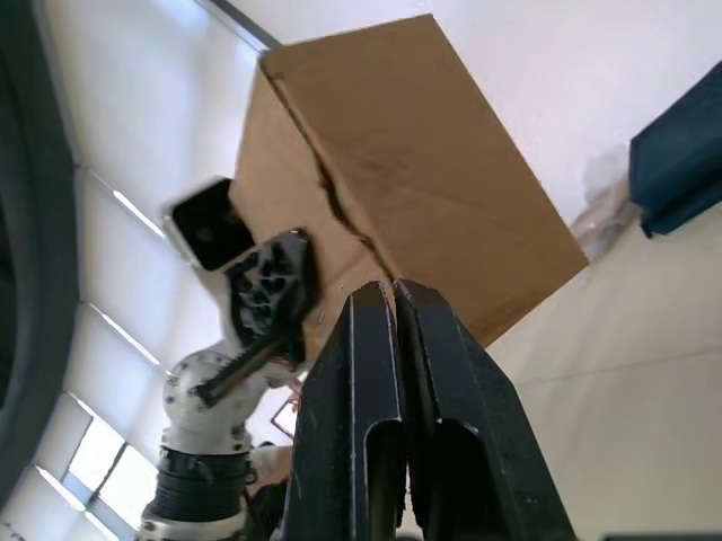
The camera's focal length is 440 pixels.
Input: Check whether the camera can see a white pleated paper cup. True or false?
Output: false
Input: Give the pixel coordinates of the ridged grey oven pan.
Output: I can't see the ridged grey oven pan here.
Input: camera to the box at [429, 191] distance pls
I need it in cm. Roughly is fine.
Output: 13 cm
